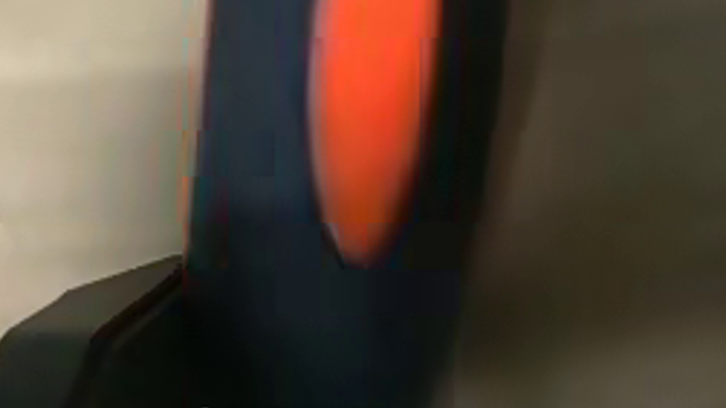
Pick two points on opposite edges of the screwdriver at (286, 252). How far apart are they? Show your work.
Real size ≈ 2.3 cm
Endpoints: (190, 244), (463, 267)
Apparent size = √((463 - 190)² + (267 - 244)²) = 274 px
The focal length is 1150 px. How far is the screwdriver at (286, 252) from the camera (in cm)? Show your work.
Depth = focal length · real size / apparent size = 1150 · 2.3 / 274 = 9.7 cm
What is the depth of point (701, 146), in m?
0.112
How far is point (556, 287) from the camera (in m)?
0.114
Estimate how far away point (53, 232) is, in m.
0.120
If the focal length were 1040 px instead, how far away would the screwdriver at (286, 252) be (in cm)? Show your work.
Depth = focal length · real size / apparent size = 1040 · 2.3 / 274 = 8.7 cm
